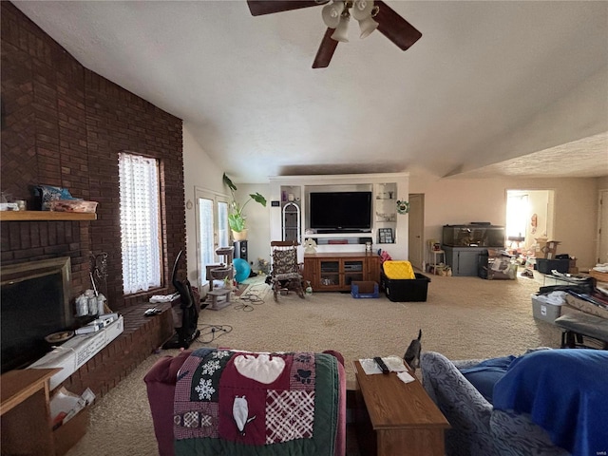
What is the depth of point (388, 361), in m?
1.57
